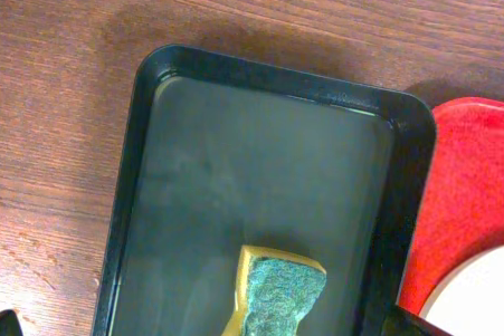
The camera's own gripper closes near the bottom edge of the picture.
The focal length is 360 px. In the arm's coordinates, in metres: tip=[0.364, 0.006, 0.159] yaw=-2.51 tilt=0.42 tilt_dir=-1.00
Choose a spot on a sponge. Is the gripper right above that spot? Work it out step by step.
Sponge: pixel (281, 277)
Spot straight below the gripper: (196, 239)
Offset right in the image: about 0.056 m
Offset up in the image: about -0.022 m
Image right, in the arm's axes = (cos(yaw), sin(yaw)) = (cos(-2.51), sin(-2.51)) = (-0.807, -0.590)
Image up, in the arm's axes = (-sin(yaw), cos(yaw)) = (0.590, -0.807)
Move = offset right * image right + offset up * image up = 0.056 * (-0.807, -0.590) + (-0.022) * (0.590, -0.807) = (-0.058, -0.015) m
New position = tip + move = (0.364, 0.006) + (-0.058, -0.015) = (0.306, -0.009) m
Distance to move = sqrt((-0.058)^2 + (-0.015)^2) = 0.060 m
Lined up (within 0.02 m)? 0.060 >= 0.02, so no
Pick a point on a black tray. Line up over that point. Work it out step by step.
Black tray: pixel (275, 161)
Spot straight below the gripper: (196, 239)
Offset right in the image: about 0.056 m
Offset up in the image: about 0.057 m
Image right, in the arm's axes = (cos(yaw), sin(yaw)) = (cos(-2.51), sin(-2.51)) = (-0.807, -0.590)
Image up, in the arm's axes = (-sin(yaw), cos(yaw)) = (0.590, -0.807)
Move = offset right * image right + offset up * image up = 0.056 * (-0.807, -0.590) + 0.057 * (0.590, -0.807) = (-0.012, -0.079) m
New position = tip + move = (0.364, 0.006) + (-0.012, -0.079) = (0.352, -0.073) m
Distance to move = sqrt((-0.012)^2 + (-0.079)^2) = 0.080 m
Lined up before the move (within 0.02 m)? 0.080 >= 0.02, so no
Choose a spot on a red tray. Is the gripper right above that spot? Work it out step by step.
Red tray: pixel (491, 195)
Spot straight below the gripper: (196, 239)
Offset right in the image: about 0.220 m
Offset up in the image: about 0.033 m
Image right, in the arm's axes = (cos(yaw), sin(yaw)) = (cos(-2.51), sin(-2.51)) = (-0.807, -0.590)
Image up, in the arm's axes = (-sin(yaw), cos(yaw)) = (0.590, -0.807)
Move = offset right * image right + offset up * image up = 0.220 * (-0.807, -0.590) + 0.033 * (0.590, -0.807) = (-0.158, -0.156) m
New position = tip + move = (0.364, 0.006) + (-0.158, -0.156) = (0.206, -0.150) m
Distance to move = sqrt((-0.158)^2 + (-0.156)^2) = 0.222 m
Lined up (within 0.02 m)? 0.222 >= 0.02, so no
